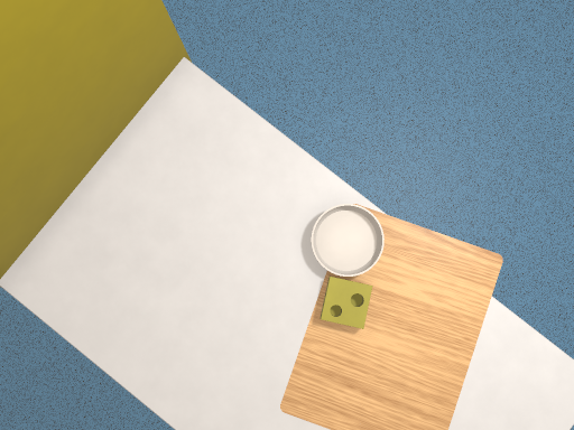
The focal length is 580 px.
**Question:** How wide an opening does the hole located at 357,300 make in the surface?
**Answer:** 26mm.

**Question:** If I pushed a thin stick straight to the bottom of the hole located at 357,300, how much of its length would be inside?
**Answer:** 26mm.

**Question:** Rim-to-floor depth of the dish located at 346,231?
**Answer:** 25mm.

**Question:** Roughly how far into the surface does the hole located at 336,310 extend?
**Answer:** 22mm.

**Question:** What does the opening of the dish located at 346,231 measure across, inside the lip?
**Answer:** 132mm.

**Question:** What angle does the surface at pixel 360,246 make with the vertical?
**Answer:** 90°.

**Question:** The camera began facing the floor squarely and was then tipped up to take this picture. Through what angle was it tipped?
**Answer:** 5°.

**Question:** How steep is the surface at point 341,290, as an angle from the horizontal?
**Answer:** 0°.

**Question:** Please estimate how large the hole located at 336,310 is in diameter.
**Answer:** 23mm.

